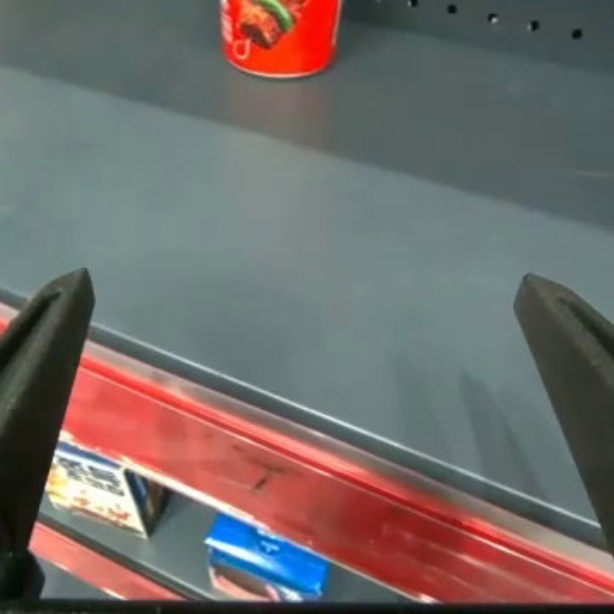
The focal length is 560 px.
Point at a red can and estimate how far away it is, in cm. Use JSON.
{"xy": [277, 31], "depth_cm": 28.1}
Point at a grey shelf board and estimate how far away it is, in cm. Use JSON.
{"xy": [311, 220], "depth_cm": 22.3}
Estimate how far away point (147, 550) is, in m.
0.48
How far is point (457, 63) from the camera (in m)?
0.29
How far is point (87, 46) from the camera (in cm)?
30.2
